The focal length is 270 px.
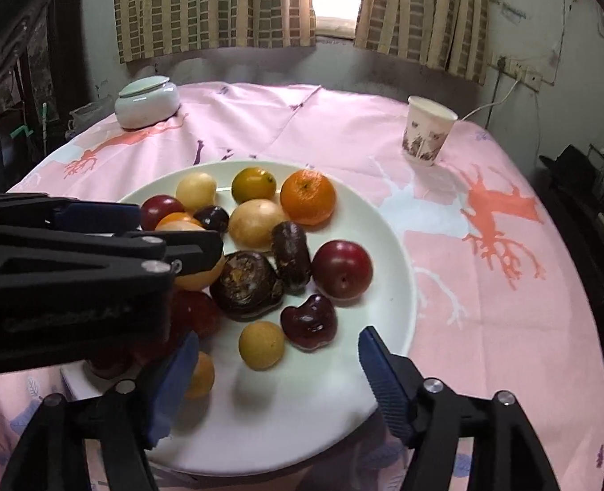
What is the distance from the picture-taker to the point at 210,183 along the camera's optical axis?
22.6 centimetres

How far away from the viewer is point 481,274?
0.21 m

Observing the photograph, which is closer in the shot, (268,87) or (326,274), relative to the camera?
(326,274)

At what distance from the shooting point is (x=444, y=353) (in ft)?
0.53

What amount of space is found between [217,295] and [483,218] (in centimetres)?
28.7

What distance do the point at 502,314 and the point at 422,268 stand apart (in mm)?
85

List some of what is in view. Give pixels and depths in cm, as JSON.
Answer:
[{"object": "white plate", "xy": [391, 255], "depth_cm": 19.0}, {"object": "small tan fruit", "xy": [261, 344], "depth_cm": 14.1}, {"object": "patterned paper cup", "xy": [426, 132], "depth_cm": 31.4}, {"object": "pale lidded jar", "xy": [146, 101], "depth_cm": 39.7}]

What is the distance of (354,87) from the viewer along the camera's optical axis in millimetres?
933

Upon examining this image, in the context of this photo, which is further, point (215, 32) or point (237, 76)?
point (237, 76)

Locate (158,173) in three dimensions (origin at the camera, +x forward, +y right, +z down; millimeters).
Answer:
(308, -181, -95)

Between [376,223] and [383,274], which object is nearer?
[383,274]

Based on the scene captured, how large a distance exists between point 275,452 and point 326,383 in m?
0.05

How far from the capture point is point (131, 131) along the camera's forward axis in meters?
0.42

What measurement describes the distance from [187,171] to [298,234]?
0.15m

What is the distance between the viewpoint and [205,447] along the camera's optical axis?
10.3 cm

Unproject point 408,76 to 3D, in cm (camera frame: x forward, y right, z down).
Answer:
(84.0, 41.4, -64.2)

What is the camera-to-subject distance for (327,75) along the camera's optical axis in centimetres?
92.3

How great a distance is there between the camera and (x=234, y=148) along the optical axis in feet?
1.15
